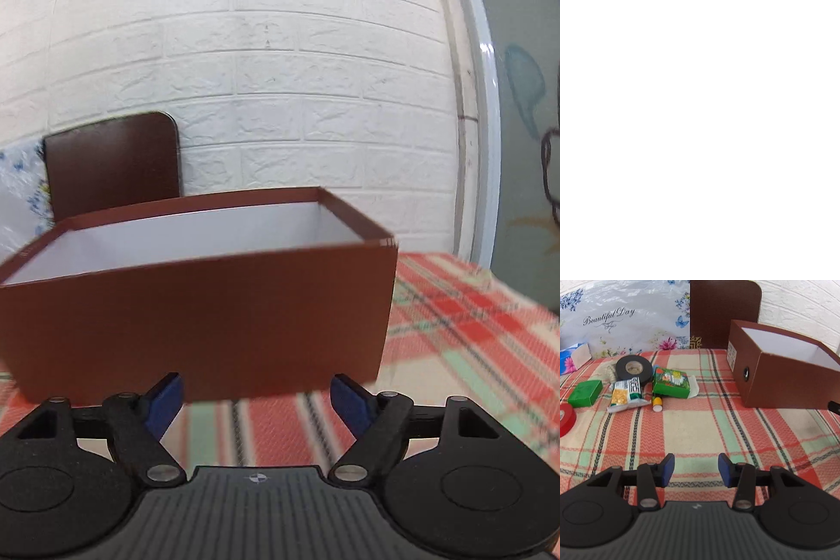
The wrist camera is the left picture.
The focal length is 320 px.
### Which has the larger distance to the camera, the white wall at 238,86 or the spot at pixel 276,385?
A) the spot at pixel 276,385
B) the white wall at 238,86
B)

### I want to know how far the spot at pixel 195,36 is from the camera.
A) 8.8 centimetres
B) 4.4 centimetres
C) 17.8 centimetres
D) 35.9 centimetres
D)

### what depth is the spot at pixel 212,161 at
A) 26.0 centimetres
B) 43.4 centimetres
B)

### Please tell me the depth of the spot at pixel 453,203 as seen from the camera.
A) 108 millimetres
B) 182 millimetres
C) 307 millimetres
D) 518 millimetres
D)

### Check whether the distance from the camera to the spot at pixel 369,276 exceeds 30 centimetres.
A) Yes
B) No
B)

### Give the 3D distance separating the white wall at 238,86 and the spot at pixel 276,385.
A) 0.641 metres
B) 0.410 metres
B)

